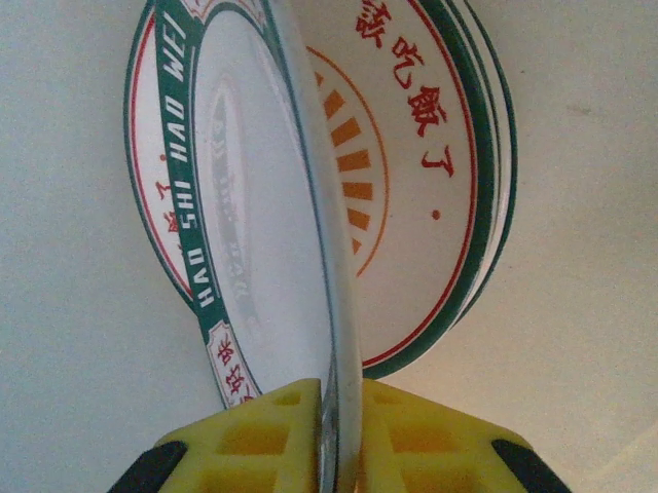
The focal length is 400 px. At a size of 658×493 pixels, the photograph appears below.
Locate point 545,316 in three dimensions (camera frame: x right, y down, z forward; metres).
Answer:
(0.081, 0.025, 0.151)

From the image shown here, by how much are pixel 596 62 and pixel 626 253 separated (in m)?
0.061

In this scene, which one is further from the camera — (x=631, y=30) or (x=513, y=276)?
(x=513, y=276)

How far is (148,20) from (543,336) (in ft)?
0.690

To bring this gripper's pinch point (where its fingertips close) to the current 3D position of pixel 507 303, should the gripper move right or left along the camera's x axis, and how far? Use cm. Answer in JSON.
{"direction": "right", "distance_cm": 6.8}

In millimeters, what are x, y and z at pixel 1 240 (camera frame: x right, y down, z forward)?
(-281, -8, 340)

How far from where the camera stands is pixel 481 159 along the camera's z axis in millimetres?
119

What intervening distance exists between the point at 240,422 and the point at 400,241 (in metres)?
0.089

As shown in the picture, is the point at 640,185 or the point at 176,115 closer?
the point at 640,185

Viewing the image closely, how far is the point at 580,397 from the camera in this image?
151 mm

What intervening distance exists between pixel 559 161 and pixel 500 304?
2.27 inches

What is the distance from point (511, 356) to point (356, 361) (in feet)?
0.384

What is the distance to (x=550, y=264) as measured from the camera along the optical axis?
0.145 meters

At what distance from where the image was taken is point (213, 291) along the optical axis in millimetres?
205

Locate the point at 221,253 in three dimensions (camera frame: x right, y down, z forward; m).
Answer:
(-0.052, 0.001, 0.192)

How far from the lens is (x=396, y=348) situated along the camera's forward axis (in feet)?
0.500

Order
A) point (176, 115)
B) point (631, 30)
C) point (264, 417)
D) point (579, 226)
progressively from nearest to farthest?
point (264, 417)
point (631, 30)
point (579, 226)
point (176, 115)

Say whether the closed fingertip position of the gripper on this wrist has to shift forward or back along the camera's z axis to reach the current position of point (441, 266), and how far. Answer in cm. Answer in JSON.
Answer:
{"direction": "forward", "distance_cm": 4.2}

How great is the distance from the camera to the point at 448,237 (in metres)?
0.131

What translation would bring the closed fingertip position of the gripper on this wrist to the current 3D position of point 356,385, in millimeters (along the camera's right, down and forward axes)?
(3, -12, -24)

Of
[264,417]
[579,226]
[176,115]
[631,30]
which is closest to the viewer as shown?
[264,417]

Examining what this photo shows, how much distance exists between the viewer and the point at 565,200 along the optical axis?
0.136 m

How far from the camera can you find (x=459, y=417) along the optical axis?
0.071m

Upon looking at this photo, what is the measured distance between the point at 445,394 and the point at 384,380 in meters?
0.030

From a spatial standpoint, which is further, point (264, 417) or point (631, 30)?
point (631, 30)

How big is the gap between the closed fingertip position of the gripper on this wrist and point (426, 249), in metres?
0.064

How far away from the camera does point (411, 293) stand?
0.143 meters
